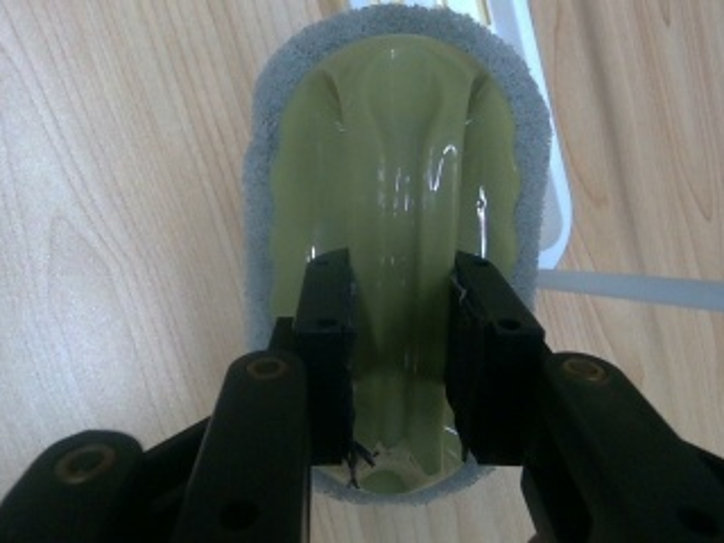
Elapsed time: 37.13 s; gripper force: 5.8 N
From where this photo was taken, how far away is the spot at pixel 141,48 (m)? Return JSON. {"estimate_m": 0.173}
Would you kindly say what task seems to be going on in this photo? The gripper seems to be grasping or releasing a handheld scrubber above a wooden surface.
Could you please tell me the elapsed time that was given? The elapsed time given is 37.13 s.
Which object lies further away from the lens, the spot at pixel 532,446 or the spot at pixel 281,132? Return JSON. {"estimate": "spot at pixel 281,132"}
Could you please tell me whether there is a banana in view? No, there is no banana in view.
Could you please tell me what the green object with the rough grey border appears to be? It appears to be a scrubbing brush with a green plastic handle and a grey sponge-like pad.
What depth would a depth sensor at the camera report for the spot at pixel 184,243 (m)? Return JSON. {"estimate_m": 0.181}
